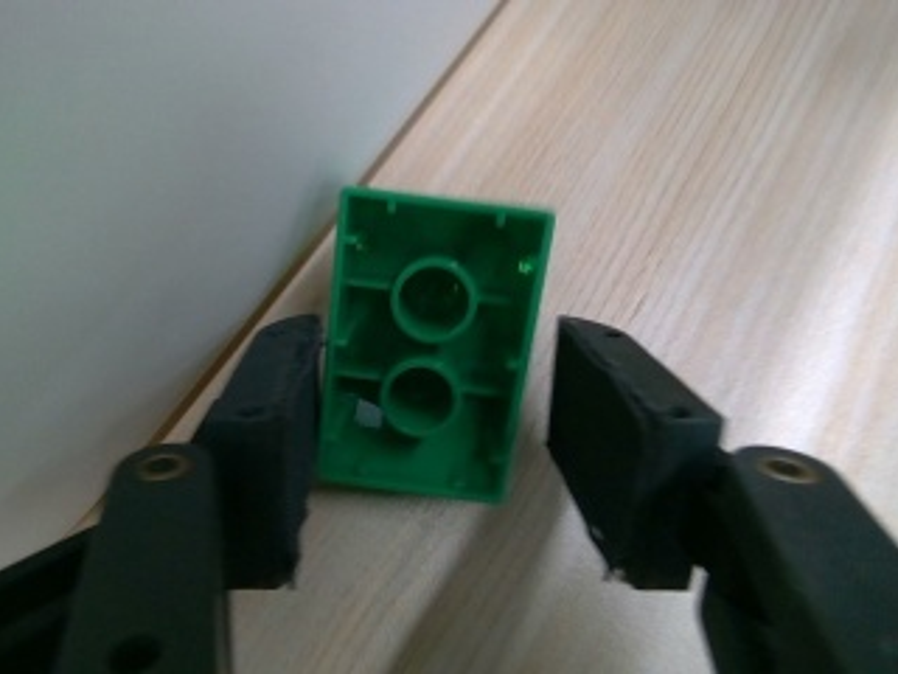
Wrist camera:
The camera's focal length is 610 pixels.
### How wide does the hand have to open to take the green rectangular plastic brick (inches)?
About 1.1 inches

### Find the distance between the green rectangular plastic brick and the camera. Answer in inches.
About 3.4 inches

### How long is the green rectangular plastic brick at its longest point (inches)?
About 1.8 inches

